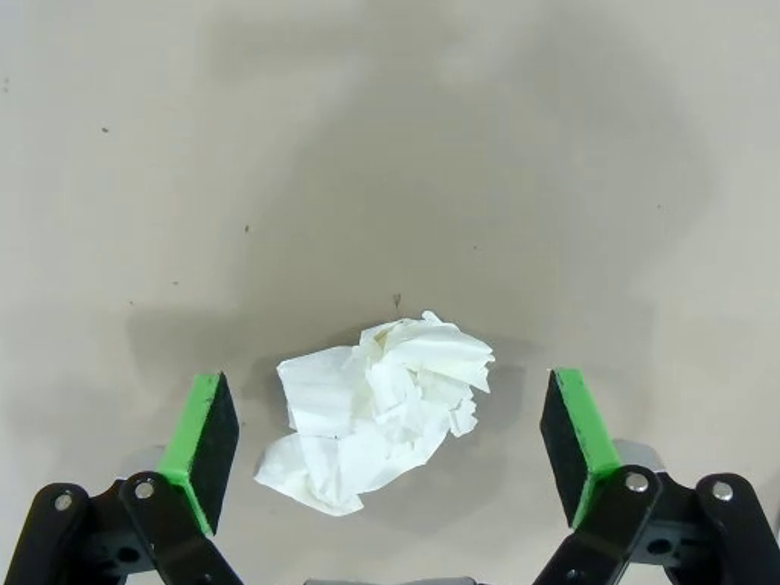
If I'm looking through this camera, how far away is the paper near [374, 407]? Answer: From the lens, the paper near [374, 407] is about 12 centimetres away.
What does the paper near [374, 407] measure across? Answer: The estimated width of the paper near [374, 407] is 4 centimetres.
